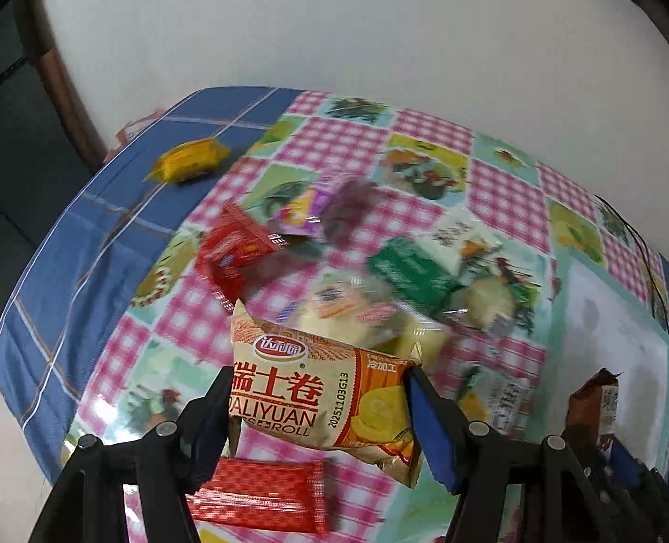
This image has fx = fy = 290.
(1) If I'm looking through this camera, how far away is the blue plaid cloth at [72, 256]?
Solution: 27.3 centimetres.
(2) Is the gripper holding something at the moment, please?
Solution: Yes, the gripper is holding a packet.
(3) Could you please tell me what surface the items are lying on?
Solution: A table covered with patterned cloths
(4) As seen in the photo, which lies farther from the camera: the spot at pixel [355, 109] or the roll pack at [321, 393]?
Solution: The spot at pixel [355, 109].
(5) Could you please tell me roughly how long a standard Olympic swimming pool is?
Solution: 50 metres
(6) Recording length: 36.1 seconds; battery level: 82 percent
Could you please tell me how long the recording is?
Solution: 36.1 seconds
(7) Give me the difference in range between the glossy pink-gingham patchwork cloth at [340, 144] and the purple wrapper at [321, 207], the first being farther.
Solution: 10.9 centimetres.
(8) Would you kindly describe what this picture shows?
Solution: A black gripper holds an orange and cream snack packet above a table with pink gingham and blue plaid coverings, where several other colourful wrapped items are scattered.
